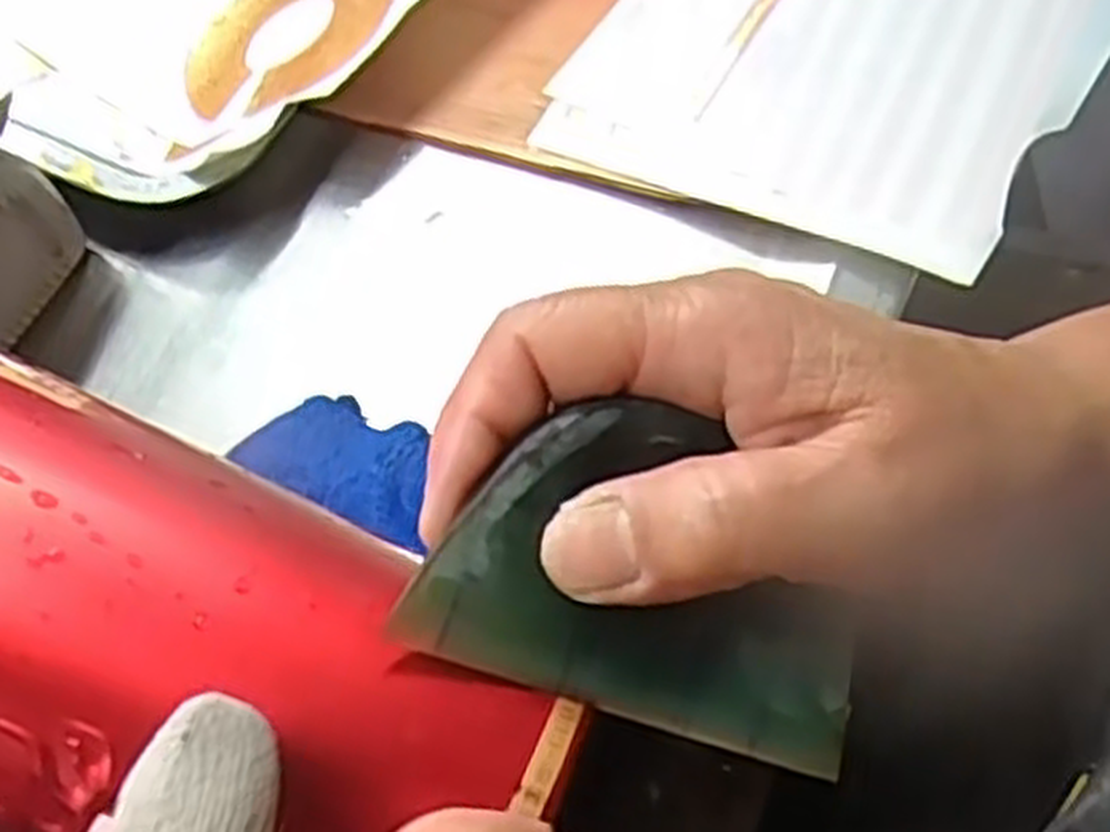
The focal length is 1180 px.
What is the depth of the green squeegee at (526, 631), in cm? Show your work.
Opposite edges: (402, 592), (845, 736)
Actual size ≈ 8.5 cm
Size in pixels = √((845 − 402)² + (736 − 592)²) = 466 px
Distance = focal length × actual size / size in pixels = 1180 × 8.5 / 466 = 21.5 cm
